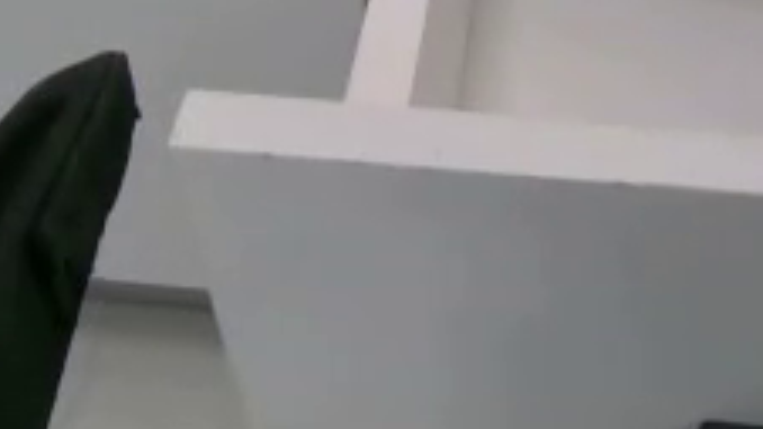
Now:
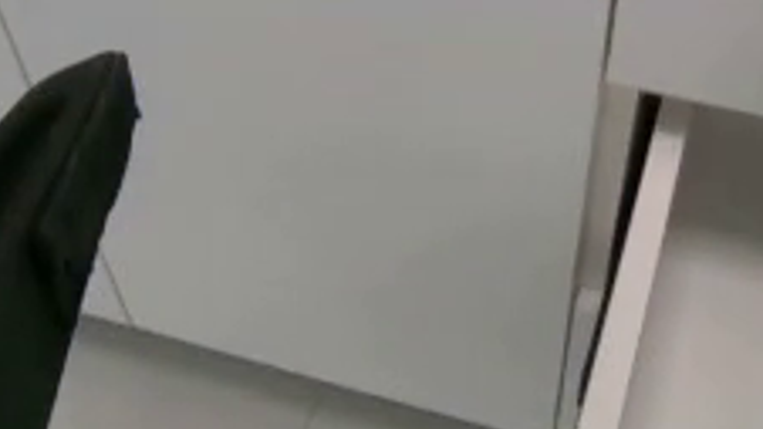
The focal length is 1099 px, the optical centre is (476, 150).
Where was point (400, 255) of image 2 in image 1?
[135, 38]
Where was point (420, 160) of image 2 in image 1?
out of view
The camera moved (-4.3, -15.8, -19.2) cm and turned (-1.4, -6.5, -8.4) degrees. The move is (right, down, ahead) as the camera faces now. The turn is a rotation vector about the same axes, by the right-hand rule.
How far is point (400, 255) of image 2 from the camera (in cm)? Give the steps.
Same point in image 1: (135, 38)
Lens distortion: small
Corrected for the turn = (135, 38) rotated by (1.4, 6.5, 8.4) degrees = (288, -24)
Disparity in y = -24 − 255 = -279 px
Pixels from centre = -24 − 150 = -174 px
Depth = (focal length × move down − pixels from centre × move ahead) / disparity = (1099 × (-15.8) − (-174) × (-19.2)) / (-279) = (-17364.2 − 3340.8) / (-279) = -20705 / (-279) = 74.2 cm
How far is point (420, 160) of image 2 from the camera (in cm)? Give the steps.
Same point in image 1: out of view, so can't triangulate
Depth ≈ 66.9 cm
